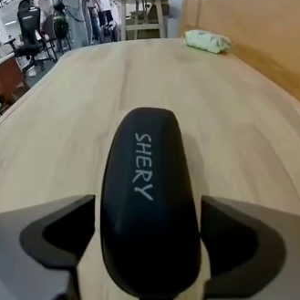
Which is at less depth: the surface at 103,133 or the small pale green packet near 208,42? surface at 103,133
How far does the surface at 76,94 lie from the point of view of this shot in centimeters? 26.0
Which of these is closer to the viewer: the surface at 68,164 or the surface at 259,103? surface at 68,164
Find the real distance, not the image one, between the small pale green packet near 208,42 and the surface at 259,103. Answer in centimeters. 31.5
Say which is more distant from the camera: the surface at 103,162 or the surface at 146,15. surface at 146,15
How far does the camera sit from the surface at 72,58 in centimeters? 42.1
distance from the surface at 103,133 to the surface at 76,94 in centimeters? 14.9
